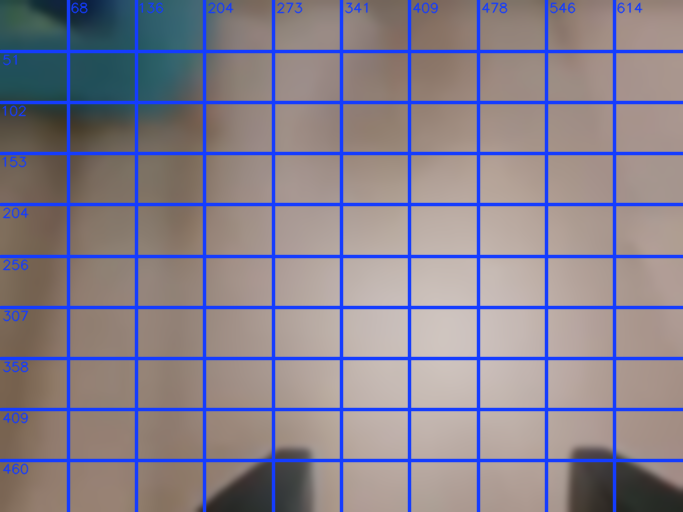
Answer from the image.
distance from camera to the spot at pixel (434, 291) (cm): 35.6
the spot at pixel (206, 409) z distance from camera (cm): 31.1
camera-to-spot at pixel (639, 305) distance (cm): 35.7
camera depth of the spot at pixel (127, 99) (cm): 42.3
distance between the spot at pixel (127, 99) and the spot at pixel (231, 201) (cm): 7.8
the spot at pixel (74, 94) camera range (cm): 42.0
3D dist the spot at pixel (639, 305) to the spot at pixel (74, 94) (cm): 26.2
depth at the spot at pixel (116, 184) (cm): 39.1
